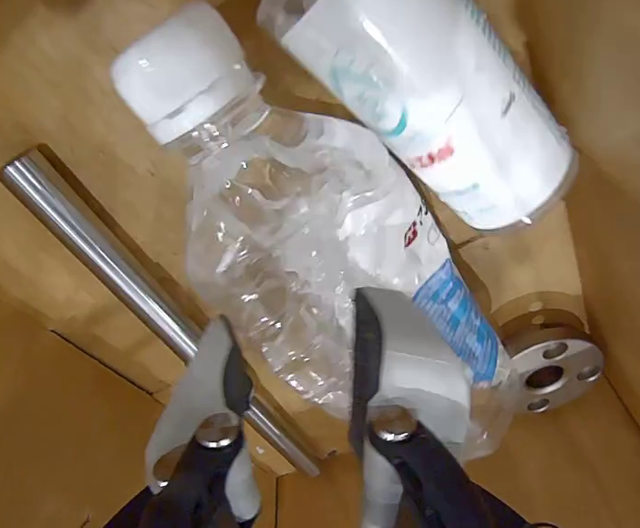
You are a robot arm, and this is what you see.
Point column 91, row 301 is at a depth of 19.5 centimetres.
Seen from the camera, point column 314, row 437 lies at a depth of 26.2 centimetres.
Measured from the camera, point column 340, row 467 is 27.4 centimetres away.
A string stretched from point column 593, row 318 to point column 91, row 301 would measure 22.9 centimetres.
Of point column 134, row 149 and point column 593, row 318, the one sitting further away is point column 593, row 318.
